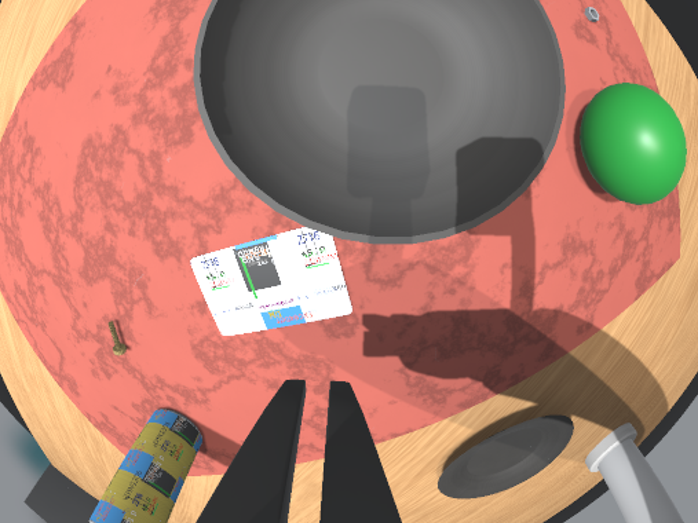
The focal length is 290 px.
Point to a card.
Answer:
(273, 282)

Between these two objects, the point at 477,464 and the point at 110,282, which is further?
the point at 477,464

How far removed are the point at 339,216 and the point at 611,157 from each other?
5.21 inches

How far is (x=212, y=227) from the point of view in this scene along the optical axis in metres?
0.148

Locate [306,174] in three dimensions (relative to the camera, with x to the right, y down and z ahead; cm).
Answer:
(-1.8, -3.7, 12.0)

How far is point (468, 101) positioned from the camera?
118 millimetres

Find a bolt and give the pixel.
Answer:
(120, 346)

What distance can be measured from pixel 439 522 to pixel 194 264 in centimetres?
45.3

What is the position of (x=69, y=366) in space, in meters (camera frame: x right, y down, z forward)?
(-0.306, 0.116, 0.199)

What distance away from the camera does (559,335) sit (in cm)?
17.1

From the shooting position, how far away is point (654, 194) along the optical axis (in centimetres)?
8.2

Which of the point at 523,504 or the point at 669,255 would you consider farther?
the point at 523,504

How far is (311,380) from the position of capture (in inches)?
7.17

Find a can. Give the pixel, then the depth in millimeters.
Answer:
[150, 472], 139 millimeters

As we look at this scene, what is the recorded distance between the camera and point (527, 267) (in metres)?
0.153

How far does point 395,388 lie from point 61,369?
369mm

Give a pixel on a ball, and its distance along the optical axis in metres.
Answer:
(633, 143), 0.077 metres

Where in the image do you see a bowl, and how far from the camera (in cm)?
(382,108), 12.3 cm

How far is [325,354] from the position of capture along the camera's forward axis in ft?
0.572

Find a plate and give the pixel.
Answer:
(507,457)

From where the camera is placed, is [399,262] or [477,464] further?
[477,464]

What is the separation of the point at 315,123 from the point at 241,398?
7.51 inches

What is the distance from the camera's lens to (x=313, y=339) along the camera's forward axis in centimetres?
17.1
